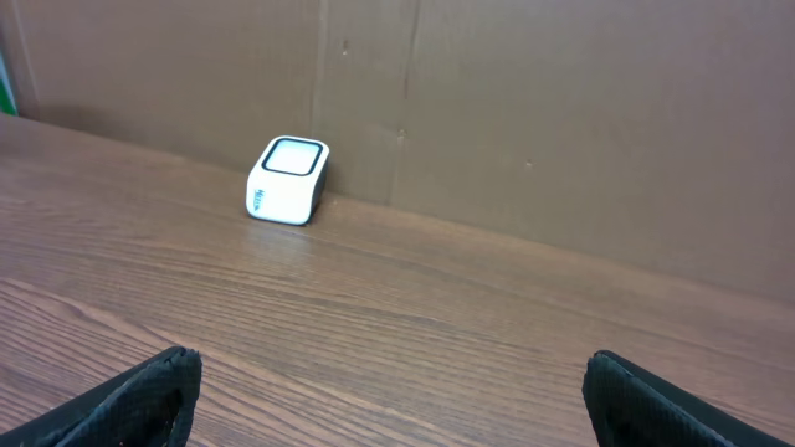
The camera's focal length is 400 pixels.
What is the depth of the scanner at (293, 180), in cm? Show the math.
Physical size ≈ 9.6 cm
Edge pixels: (250, 172), (322, 186)
Size in the image = √((322 − 250)² + (186 − 172)²) = 73 px
Distance = focal length × physical size / size in the image = 400 × 9.6 / 73 = 52.6 cm
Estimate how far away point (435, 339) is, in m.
0.383
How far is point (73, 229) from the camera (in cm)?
46.4
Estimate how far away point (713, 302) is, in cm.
52.1
